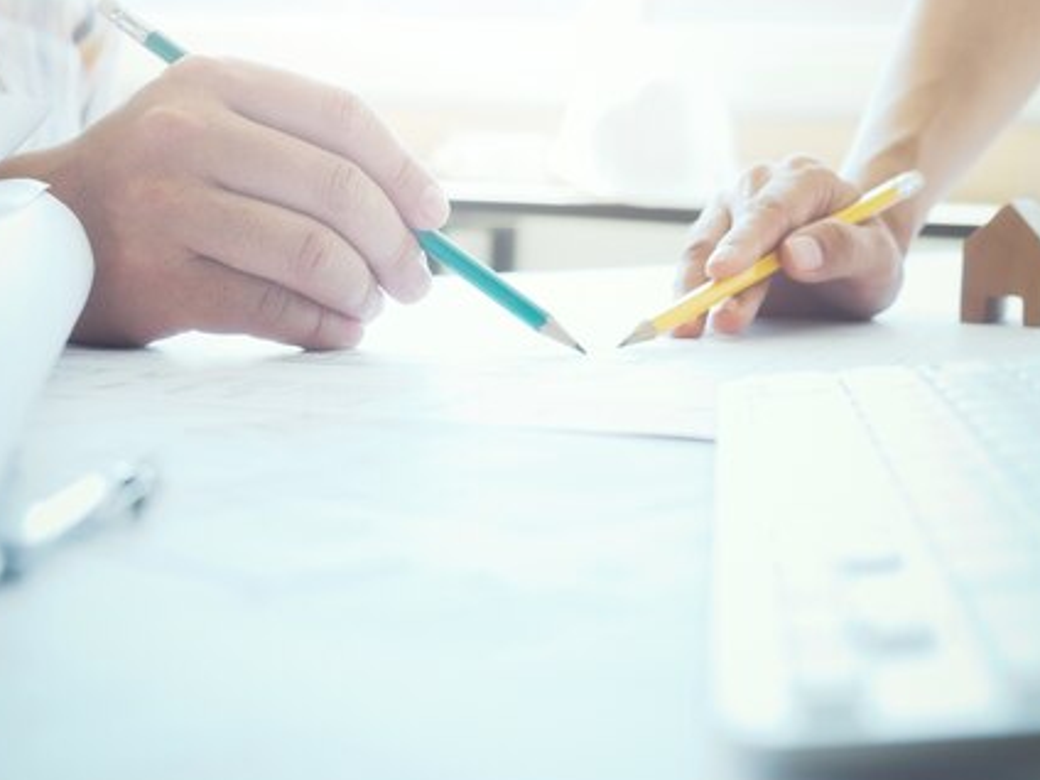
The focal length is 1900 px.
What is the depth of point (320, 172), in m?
0.648
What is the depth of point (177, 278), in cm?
66.2
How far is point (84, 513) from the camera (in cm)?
45.3
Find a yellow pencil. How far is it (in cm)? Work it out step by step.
Pixel: (771, 261)
Opposite edges: (621, 344), (921, 175)
Span in pixels = √((921 - 621)² + (344 - 175)²) = 344 px
Real span ≈ 12.8 cm
Distance from the camera = focal length · real span / span in pixels = 1900 · 12.8 / 344 = 70.7 cm
